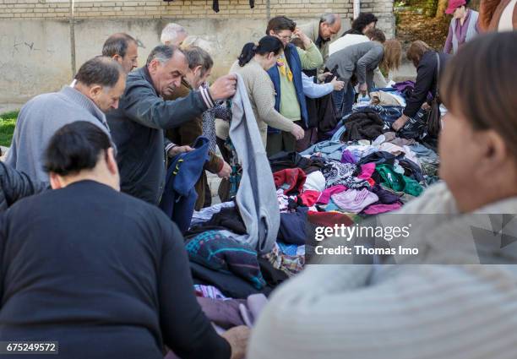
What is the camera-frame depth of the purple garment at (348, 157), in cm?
634.8
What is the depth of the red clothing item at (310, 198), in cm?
525.0
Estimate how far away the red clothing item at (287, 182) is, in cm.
550.0
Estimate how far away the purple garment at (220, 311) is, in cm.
307.6
